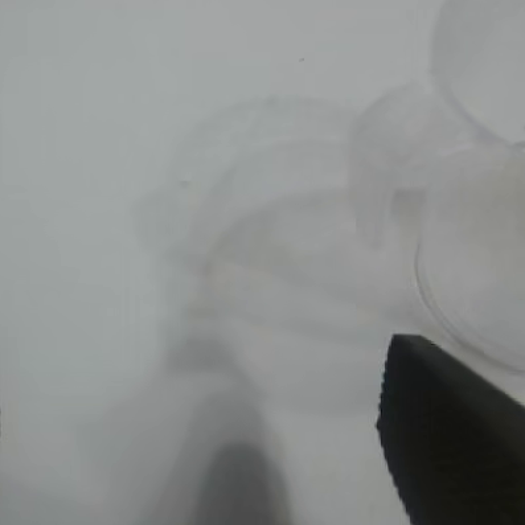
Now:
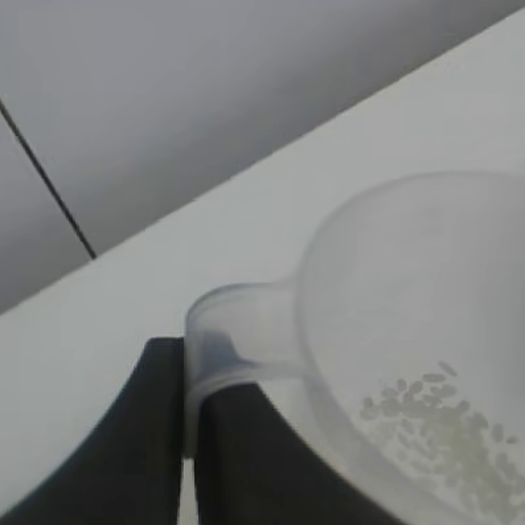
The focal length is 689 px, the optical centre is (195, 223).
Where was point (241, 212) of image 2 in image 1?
out of view
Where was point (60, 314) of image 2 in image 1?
out of view
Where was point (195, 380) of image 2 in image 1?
on the gripper
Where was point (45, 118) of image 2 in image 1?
out of view
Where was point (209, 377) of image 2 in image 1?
on the gripper
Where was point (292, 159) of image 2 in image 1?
out of view
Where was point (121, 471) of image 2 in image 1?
on the gripper
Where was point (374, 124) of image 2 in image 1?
out of view
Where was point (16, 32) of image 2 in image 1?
out of view
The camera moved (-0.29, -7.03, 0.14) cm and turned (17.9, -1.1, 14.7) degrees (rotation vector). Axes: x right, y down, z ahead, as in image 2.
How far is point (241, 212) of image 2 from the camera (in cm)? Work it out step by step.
In image 1: out of view, so can't triangulate
Estimated depth ~ 37.3 cm
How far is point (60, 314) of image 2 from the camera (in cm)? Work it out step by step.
In image 1: out of view, so can't triangulate
Estimated depth ~ 37.1 cm
